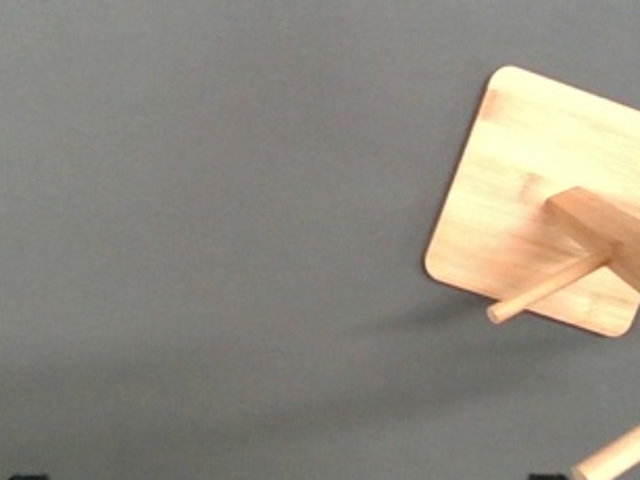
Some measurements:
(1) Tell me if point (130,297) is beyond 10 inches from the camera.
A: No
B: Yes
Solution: B
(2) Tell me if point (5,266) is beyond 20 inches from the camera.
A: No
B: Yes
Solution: B
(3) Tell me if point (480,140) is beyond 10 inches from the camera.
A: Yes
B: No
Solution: A
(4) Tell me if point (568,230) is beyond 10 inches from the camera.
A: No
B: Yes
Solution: B
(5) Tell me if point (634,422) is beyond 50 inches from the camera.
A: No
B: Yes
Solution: A
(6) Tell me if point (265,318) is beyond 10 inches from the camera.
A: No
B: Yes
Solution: B
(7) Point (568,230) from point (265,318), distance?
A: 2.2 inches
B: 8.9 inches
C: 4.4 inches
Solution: B
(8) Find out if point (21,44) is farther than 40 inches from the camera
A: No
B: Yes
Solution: A
